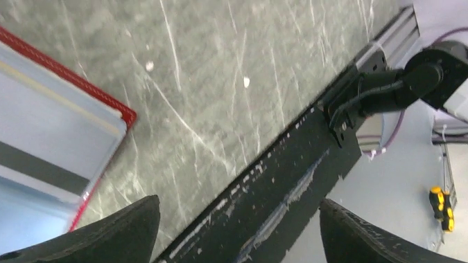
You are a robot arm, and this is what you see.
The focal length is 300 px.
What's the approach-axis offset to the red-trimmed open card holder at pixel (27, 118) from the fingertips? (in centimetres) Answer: Approx. 6 centimetres
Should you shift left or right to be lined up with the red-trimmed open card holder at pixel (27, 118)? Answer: Left
